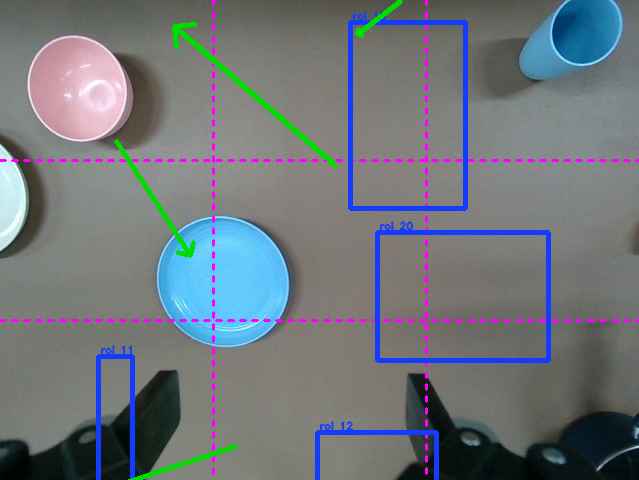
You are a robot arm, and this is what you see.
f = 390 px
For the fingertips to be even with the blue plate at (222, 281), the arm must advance 42.4 cm.
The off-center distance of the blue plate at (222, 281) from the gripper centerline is 13.8 cm to the left.
